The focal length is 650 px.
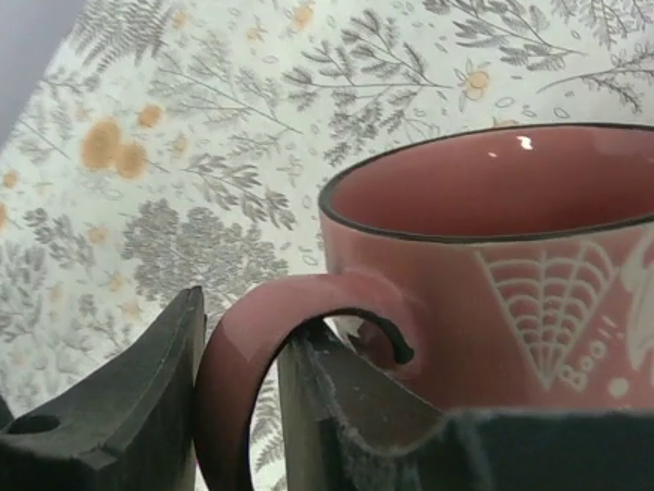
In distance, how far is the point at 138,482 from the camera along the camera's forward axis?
0.071 metres

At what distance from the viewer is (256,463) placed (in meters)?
0.407

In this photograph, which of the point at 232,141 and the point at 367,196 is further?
the point at 232,141

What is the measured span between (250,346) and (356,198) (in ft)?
0.216

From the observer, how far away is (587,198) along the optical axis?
6.39 inches

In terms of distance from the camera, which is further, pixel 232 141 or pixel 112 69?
pixel 112 69

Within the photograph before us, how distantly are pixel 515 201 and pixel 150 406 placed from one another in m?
0.118

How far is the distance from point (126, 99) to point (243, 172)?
0.144 m

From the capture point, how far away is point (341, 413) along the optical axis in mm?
78

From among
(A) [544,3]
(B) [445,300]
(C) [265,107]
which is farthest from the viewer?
(C) [265,107]

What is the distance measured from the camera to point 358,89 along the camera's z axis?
16.59 inches

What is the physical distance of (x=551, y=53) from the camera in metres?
0.371

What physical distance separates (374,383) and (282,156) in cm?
35.9

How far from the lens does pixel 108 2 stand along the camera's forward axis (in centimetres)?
54.9

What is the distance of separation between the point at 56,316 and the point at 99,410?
48.1 centimetres

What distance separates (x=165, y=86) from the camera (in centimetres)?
50.1

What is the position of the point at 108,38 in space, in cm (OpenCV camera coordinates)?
(-19.1, -18.2, 54.1)

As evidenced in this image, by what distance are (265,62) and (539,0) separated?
0.598 feet

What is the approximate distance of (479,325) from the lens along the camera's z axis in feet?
0.409

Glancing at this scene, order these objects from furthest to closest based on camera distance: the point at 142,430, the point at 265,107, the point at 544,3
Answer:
1. the point at 265,107
2. the point at 544,3
3. the point at 142,430

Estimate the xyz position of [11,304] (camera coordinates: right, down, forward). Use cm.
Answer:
(-27.8, 5.2, 54.0)

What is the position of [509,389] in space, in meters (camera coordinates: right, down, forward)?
(0.034, 0.027, 0.128)

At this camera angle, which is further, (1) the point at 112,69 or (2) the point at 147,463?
(1) the point at 112,69
